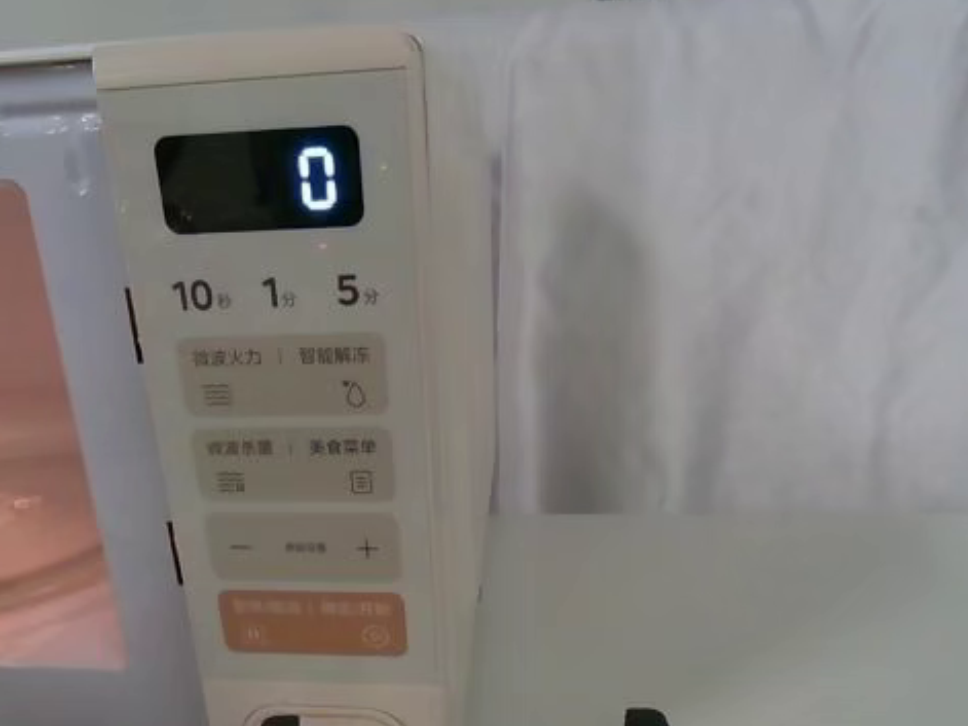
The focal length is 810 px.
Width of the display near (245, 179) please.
roughly 23 mm

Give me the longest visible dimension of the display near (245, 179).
roughly 52 mm

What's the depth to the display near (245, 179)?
roughly 204 mm

